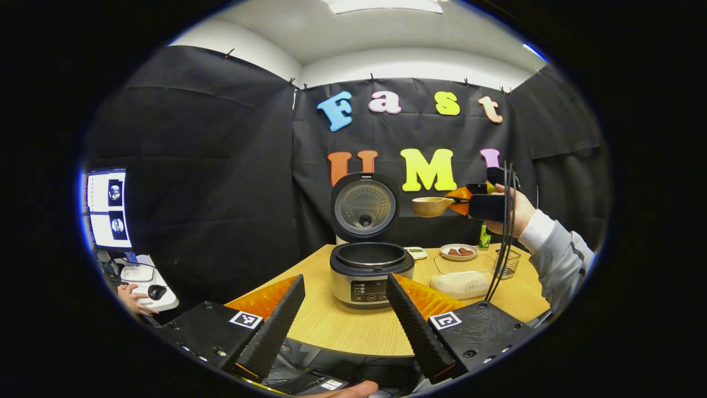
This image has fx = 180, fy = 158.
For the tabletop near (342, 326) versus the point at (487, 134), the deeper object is the point at (487, 134).
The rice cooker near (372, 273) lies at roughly 36.1 cm from the camera.
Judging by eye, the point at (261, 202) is 94.4 cm from the camera.
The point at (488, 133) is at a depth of 88.9 cm.
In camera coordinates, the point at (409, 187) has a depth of 104.3 cm.
